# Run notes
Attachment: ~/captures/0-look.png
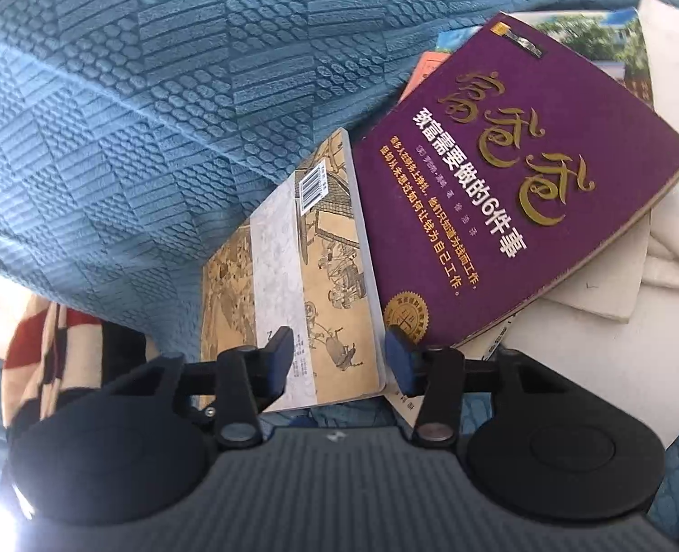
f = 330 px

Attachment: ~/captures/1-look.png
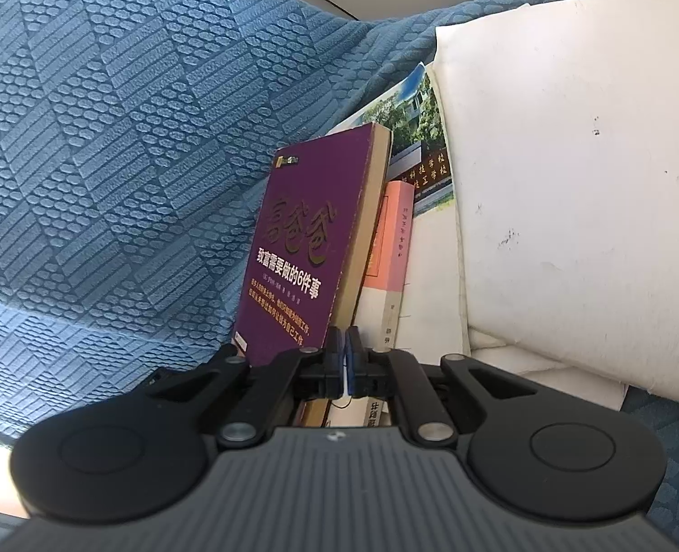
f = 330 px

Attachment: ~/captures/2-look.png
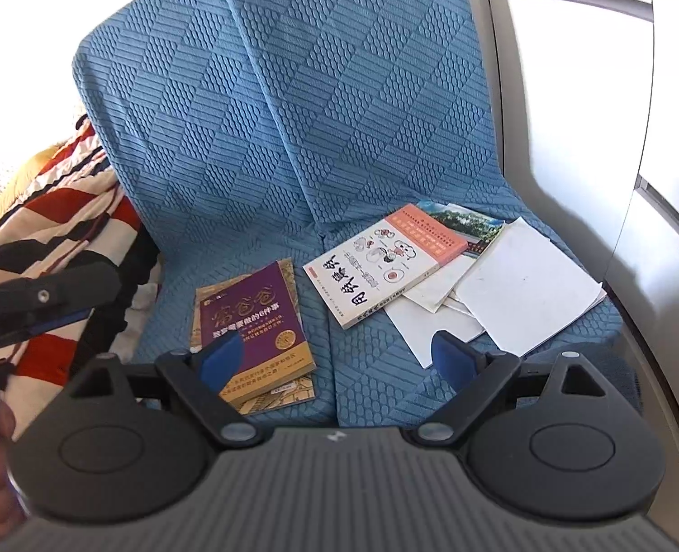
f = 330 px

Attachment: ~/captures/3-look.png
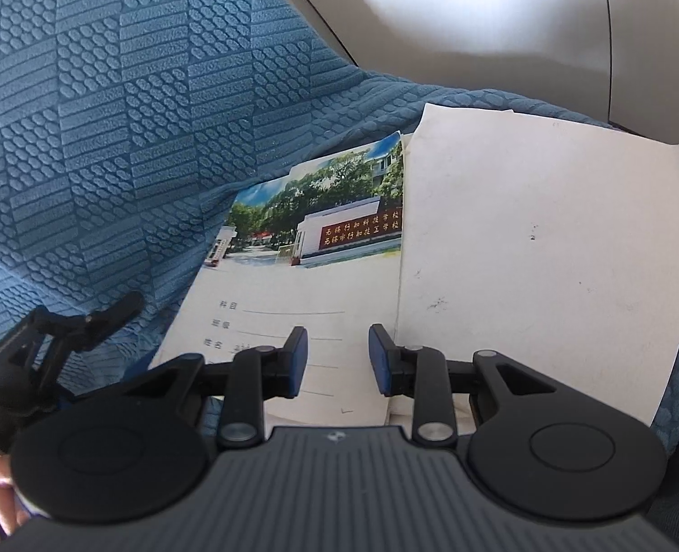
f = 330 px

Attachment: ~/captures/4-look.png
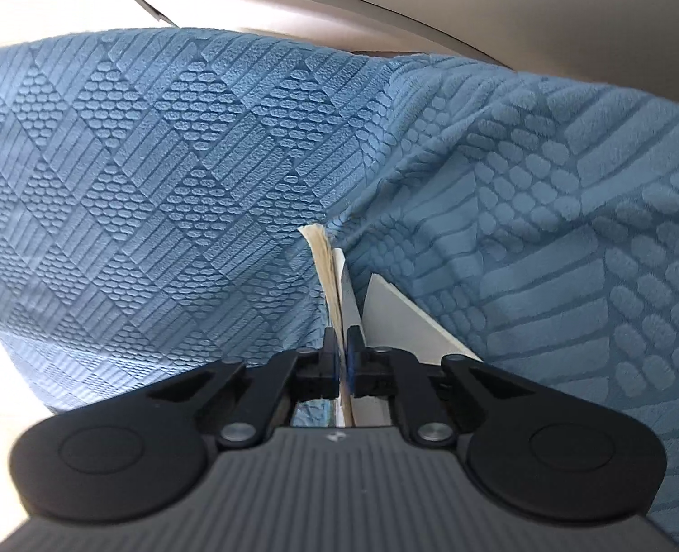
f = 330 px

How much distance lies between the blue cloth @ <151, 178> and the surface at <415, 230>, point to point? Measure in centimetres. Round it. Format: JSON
{"answer_cm": 21}
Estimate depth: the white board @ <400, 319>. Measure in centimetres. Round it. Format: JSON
{"answer_cm": 19}
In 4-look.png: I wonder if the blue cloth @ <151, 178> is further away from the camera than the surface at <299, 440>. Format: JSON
{"answer": true}
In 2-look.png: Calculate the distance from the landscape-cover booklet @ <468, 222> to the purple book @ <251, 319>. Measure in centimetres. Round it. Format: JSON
{"answer_cm": 36}
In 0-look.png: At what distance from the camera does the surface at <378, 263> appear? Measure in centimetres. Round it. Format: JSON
{"answer_cm": 17}
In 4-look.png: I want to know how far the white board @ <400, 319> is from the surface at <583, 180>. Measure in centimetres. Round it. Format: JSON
{"answer_cm": 13}
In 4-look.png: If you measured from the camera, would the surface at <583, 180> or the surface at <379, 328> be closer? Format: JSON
{"answer": "surface at <583, 180>"}
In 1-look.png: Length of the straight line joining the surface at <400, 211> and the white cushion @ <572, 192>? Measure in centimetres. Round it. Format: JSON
{"answer_cm": 9}
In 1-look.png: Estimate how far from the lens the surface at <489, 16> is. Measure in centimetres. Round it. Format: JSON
{"answer_cm": 13}
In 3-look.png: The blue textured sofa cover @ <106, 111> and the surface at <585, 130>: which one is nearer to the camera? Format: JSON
{"answer": "surface at <585, 130>"}
